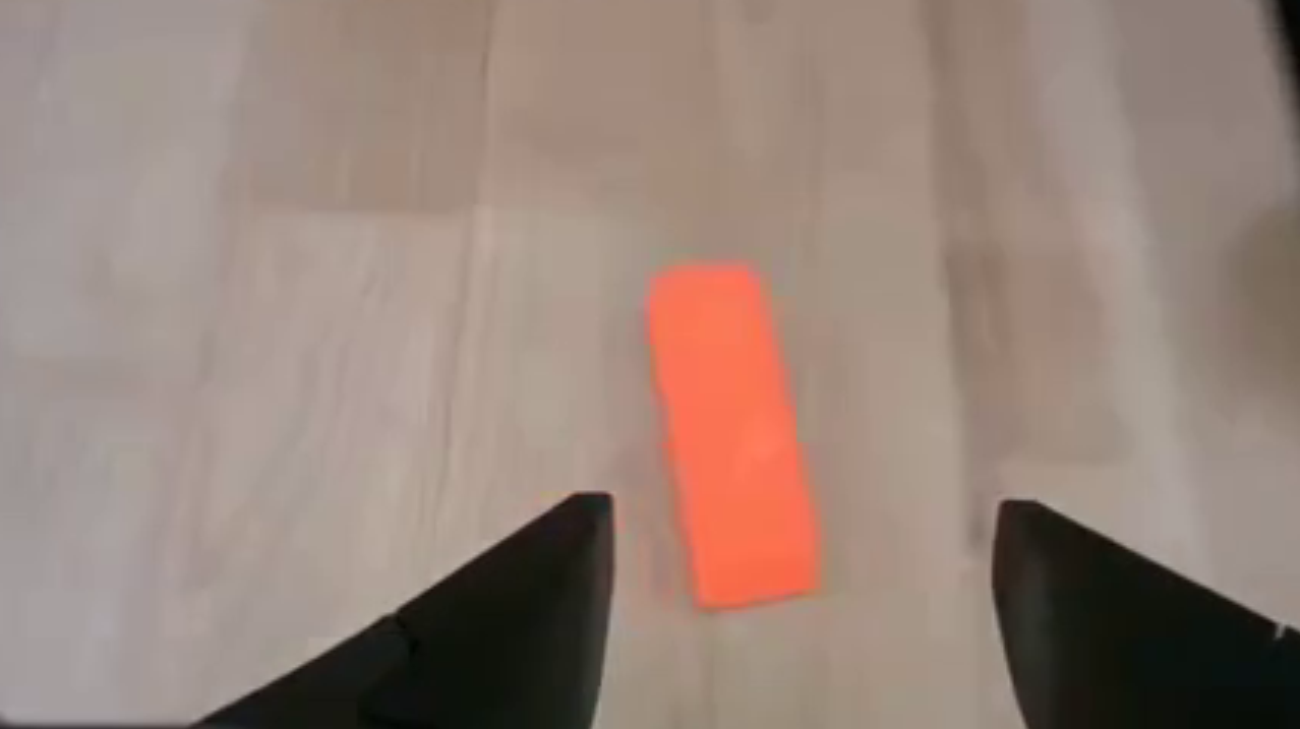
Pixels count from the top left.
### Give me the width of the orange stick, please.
Something like 2.4 centimeters.

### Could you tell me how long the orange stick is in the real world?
It measures roughly 6.3 centimeters.

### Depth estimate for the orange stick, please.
About 17.5 centimeters from the camera.

